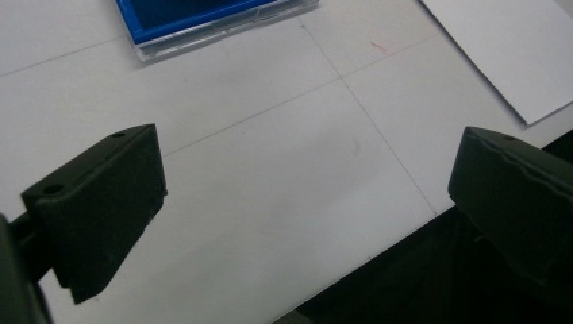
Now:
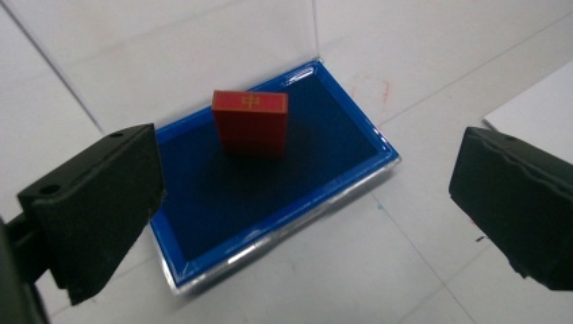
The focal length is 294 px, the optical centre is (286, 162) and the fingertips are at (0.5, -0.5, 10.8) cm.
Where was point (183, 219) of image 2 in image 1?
[143, 4]
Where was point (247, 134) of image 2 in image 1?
out of view
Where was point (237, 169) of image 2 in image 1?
out of view
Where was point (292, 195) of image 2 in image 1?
out of view
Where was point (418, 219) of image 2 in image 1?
[331, 37]
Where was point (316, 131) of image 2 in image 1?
out of view
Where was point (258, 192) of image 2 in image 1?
out of view
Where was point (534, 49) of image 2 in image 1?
out of view
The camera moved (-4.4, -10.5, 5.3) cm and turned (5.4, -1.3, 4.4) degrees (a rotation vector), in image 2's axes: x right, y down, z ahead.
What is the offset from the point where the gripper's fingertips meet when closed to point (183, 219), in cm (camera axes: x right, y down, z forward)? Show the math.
Same point in image 1: (143, 4)
Lens distortion: small
Corrected for the turn = (143, 4) rotated by (-5.4, 1.3, -4.4) degrees = (147, 50)
Shift in y = 50 − 219 = -169 px
Pixels from centre = 50 − 162 = -112 px
Depth = (focal length × move down − pixels from centre × move ahead) ÷ shift = (294 × (-10.5) − (-112) × 5.3) ÷ (-169) = (-3087 − (-593.6)) ÷ (-169) = -2493.4 ÷ (-169) = 14.8 cm
Right of the camera = (x − centre x) × depth ÷ focal length = (183 − 286) × 14.8 ÷ 294 = -5.2 cm
Down from the camera = (y − centre y) × depth ÷ focal length = (219 − 162) × 14.8 ÷ 294 = 2.9 cm
Offset = (right, down, depth) − fingertips = (-5.2, 2.9, 14.8) − (0.5, -0.5, 10.8) = (-5.7, 3.4, 4.0) cm
Between the fingers? no
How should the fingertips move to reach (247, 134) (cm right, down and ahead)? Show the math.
Same point in image 1: out of view, so can't triangulate
Estimated depth ≈ 14.2 cm
Right of the camera = (x − centre x) × depth ÷ focal length = (247 − 286) × 14.2 ÷ 294 = -1.9 cm
Down from the camera = (y − centre y) × depth ÷ focal length = (134 − 162) × 14.2 ÷ 294 = -1.4 cm
Offset = (right, down, depth) − fingertips = (-1.9, -1.4, 14.2) − (0.5, -0.5, 10.8) = (-2.4, -0.9, 3.4) cm
Between the fingers? no
